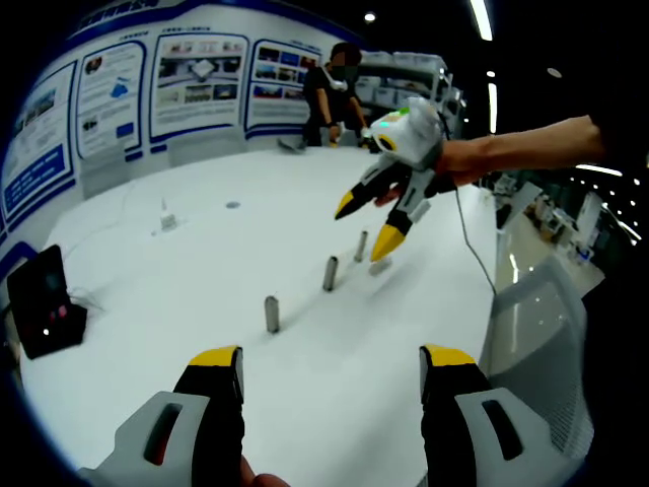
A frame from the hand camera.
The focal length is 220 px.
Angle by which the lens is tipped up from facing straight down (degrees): 56 degrees
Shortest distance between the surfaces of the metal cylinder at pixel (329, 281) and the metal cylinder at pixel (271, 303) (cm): 9cm
